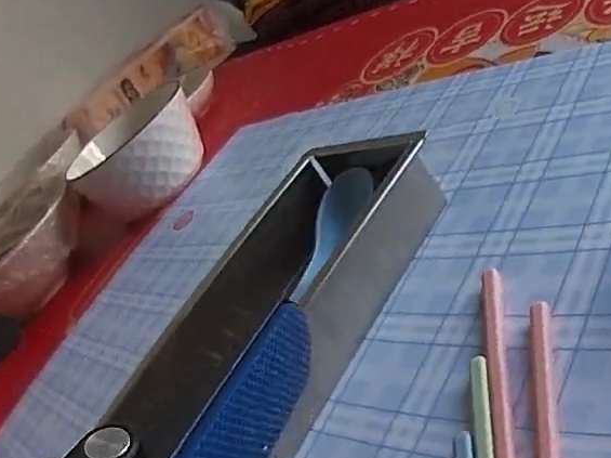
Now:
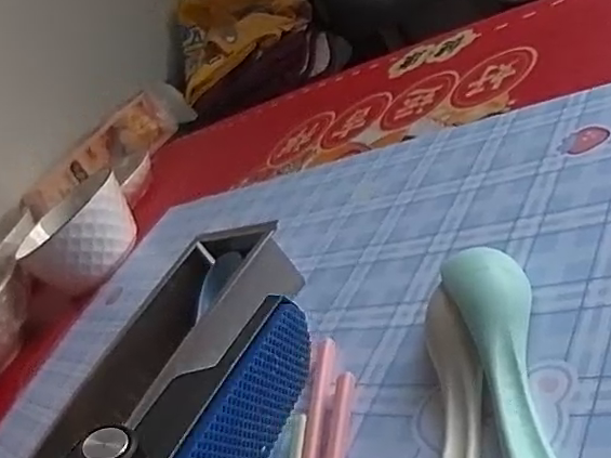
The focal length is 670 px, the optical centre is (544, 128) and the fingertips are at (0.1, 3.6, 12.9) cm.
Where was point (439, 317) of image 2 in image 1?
out of view
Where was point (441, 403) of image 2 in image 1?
out of view
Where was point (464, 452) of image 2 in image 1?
out of view
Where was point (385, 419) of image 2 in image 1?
[602, 353]
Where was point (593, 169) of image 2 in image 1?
out of view
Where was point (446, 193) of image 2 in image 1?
out of view
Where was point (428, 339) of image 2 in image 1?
out of view
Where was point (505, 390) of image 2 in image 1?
out of view
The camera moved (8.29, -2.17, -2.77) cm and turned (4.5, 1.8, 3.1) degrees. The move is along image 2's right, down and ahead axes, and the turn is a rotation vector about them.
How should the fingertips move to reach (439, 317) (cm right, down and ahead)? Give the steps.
Same point in image 1: out of view, so can't triangulate
Estimated depth ~ 26.1 cm
Right of the camera ~ -4.2 cm
Down from the camera ~ 7.6 cm
From the fingertips = (right, down, depth) - fingertips = (-4.2, 7.6, 26.1) - (0.1, 3.6, 12.9) = (-4.3, 4.0, 13.2) cm
Would the fingertips close on that exact spot? no
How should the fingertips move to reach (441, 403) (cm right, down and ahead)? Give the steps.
Same point in image 1: out of view, so can't triangulate
Estimated depth ~ 24.4 cm
Right of the camera ~ -4.0 cm
Down from the camera ~ 10.7 cm
From the fingertips = (right, down, depth) - fingertips = (-4.0, 10.7, 24.4) - (0.1, 3.6, 12.9) = (-4.1, 7.1, 11.5) cm
Would the fingertips close on that exact spot? no
